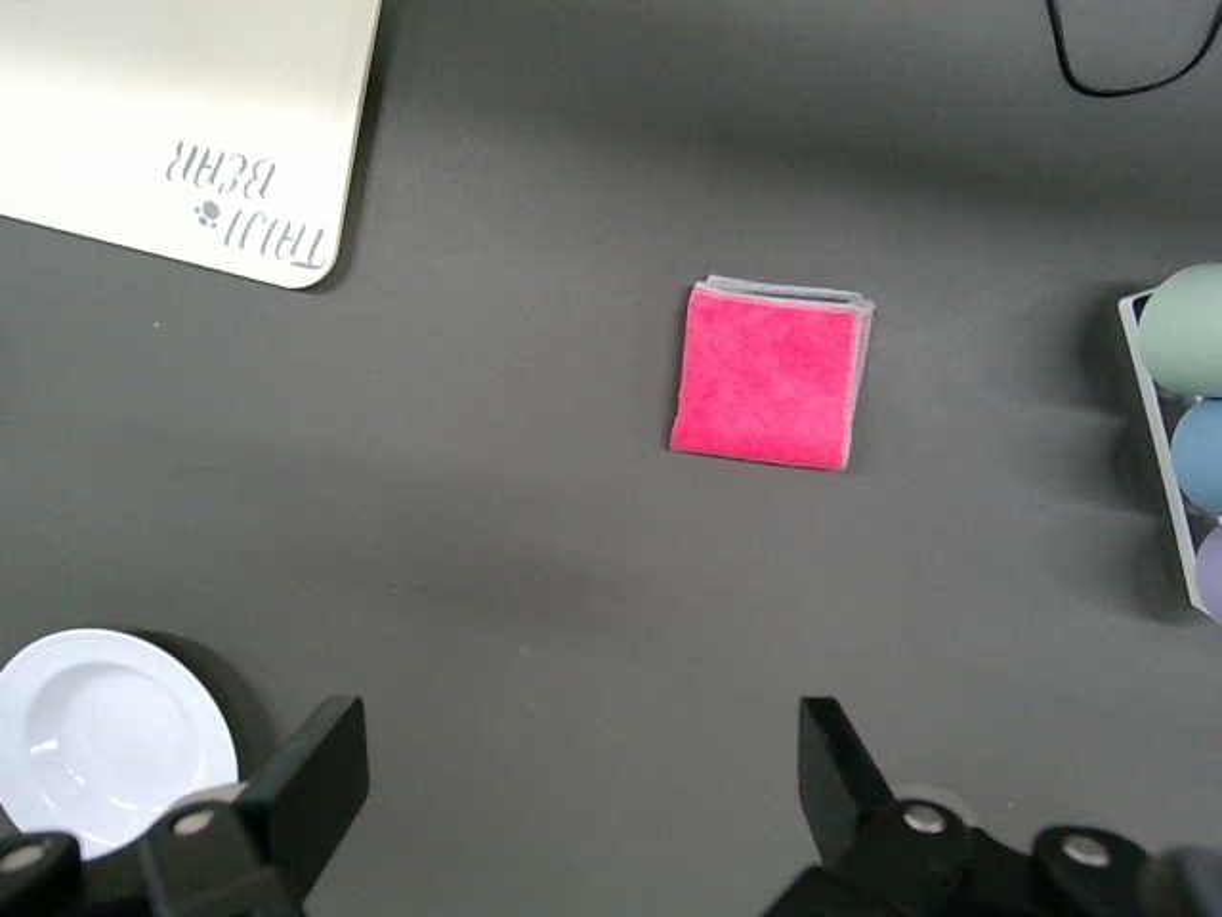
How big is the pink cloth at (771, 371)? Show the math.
Actual size ≈ 12.0 cm
Opposite edges: (760, 462), (783, 287)
Apparent size = √((783 − 760)² + (462 − 287)²) = 177 px
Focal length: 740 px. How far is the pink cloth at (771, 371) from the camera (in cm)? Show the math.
Distance = focal length × actual size / apparent size = 740 × 12.0 / 177 = 50.2 cm
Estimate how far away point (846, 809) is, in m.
0.115
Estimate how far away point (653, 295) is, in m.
0.519
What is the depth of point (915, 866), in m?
0.094
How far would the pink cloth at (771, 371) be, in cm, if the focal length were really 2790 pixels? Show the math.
Distance = focal length × actual size / apparent size = 2790 × 12.0 / 177 = 189.2 cm
